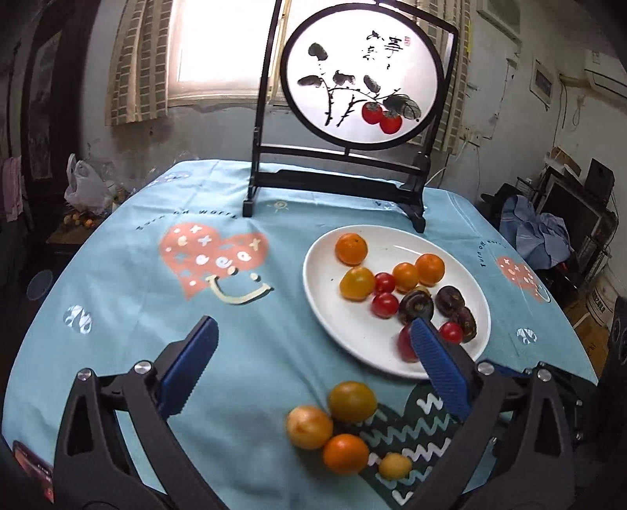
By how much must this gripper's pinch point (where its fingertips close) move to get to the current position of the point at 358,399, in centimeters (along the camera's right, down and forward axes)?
(3.5, 8.4, 3.0)

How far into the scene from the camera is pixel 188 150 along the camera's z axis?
0.953 meters

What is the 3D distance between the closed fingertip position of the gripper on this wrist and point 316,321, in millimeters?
128

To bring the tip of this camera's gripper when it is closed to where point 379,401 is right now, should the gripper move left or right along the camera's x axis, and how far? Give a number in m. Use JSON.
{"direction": "right", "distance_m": 0.061}

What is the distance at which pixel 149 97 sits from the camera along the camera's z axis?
685 mm

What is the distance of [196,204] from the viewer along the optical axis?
402 millimetres

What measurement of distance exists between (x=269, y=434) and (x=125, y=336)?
0.171m

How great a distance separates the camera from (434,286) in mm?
319

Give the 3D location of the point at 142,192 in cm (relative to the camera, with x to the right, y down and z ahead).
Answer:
(-35.4, -11.6, 39.7)

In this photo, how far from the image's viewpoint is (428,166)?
1.421 ft

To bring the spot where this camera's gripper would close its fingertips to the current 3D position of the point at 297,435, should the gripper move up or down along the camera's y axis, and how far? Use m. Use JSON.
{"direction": "down", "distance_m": 0.100}

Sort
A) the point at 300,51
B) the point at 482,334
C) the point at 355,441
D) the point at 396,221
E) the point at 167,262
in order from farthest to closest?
the point at 396,221
the point at 300,51
the point at 167,262
the point at 482,334
the point at 355,441

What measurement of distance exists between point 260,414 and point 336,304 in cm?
14.9

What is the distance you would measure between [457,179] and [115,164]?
1.854 meters

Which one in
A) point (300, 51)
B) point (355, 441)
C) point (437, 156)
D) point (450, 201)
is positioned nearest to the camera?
point (355, 441)

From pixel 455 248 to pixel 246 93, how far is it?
0.977 metres

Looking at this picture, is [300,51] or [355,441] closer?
[355,441]

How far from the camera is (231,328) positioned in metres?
0.224

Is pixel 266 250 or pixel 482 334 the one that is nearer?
pixel 482 334

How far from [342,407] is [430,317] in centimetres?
15.1

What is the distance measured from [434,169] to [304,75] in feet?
3.104

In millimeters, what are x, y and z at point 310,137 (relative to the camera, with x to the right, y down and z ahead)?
(-12, -493, 986)

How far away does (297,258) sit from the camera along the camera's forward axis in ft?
1.066

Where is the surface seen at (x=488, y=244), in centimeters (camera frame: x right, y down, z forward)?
(39.7, -0.9, 44.1)

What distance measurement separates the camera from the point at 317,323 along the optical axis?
25.0 cm

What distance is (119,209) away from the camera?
1.103 feet

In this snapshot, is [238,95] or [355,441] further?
[238,95]
